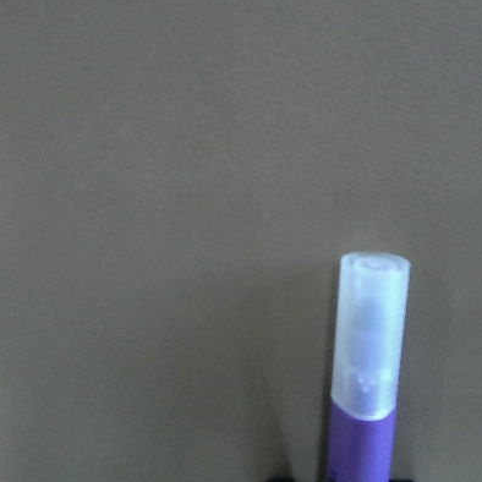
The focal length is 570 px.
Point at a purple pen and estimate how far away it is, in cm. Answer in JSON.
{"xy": [372, 278], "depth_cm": 12.4}
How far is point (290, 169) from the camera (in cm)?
13.2
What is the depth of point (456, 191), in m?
0.133
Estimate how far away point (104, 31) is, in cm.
12.4
